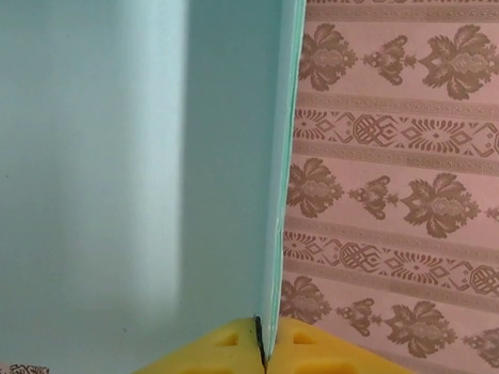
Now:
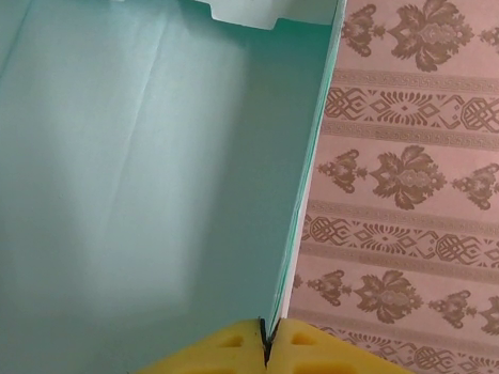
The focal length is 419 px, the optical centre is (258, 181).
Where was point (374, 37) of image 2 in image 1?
[405, 67]
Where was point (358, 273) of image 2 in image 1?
[388, 302]
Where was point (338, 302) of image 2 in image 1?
[367, 332]
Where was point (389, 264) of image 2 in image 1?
[421, 294]
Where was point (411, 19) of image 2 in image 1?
[442, 49]
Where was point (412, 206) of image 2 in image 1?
[445, 235]
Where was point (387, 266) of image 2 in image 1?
[419, 297]
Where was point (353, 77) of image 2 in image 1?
[384, 105]
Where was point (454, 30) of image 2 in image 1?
[486, 59]
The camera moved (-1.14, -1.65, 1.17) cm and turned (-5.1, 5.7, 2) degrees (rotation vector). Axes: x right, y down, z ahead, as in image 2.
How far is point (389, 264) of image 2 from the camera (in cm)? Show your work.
In image 1: (421, 294)
Lens distortion: small
Without the rotation = (421, 294) rotated by (5.1, -5.7, -2) degrees = (375, 247)
Shift in y = 247 − 264 = -17 px
Pixels from centre = 247 − 181 = 66 px
Depth = (focal length × move down − pixels from centre × move ahead) / shift = (419 × (-1.65) − 66 × 1.17) / (-17) = (-691.35 − 77.22) / (-17) = -768.57 / (-17) = 45.2 cm
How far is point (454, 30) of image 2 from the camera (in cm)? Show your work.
In image 1: (486, 59)
Lens distortion: small
Without the rotation = (486, 59) rotated by (5.1, -5.7, -2) degrees = (436, 17)
Shift in x = 436 − 454 = -18 px
Pixels from centre = 436 − 258 = 178 px
Depth = (focal length × move right − pixels from centre × move ahead) / shift = (419 × (-1.14) − 178 × 1.17) / (-18) = (-477.66 − 208.26) / (-18) = -685.92 / (-18) = 38.1 cm
